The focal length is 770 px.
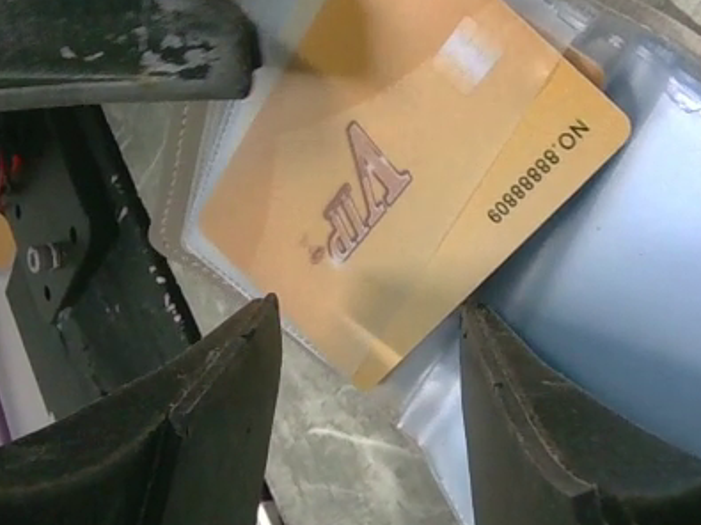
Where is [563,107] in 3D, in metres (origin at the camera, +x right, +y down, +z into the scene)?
(0.033, -0.024, 0.115)

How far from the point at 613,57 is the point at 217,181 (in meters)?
0.09

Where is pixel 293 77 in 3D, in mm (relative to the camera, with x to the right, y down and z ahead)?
(-10, -35, 143)

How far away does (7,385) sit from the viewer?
1.280 feet

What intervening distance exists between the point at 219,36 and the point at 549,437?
0.264 ft

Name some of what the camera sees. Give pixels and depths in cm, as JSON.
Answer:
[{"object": "orange card", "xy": [393, 156], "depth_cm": 13.8}]

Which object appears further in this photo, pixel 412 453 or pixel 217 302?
pixel 217 302

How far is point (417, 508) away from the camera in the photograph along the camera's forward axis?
0.18 metres

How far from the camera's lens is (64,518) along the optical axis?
2.20 inches

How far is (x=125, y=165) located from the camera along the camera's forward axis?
0.907 ft

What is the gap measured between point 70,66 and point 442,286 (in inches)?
2.96

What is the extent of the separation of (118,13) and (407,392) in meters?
0.09

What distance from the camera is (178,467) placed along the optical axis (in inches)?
3.23

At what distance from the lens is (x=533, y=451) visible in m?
0.08

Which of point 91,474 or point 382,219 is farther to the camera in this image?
point 382,219

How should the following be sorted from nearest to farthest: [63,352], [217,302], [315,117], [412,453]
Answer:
[315,117] → [412,453] → [217,302] → [63,352]

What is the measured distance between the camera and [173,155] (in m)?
0.24

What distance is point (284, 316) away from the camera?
17.3 centimetres
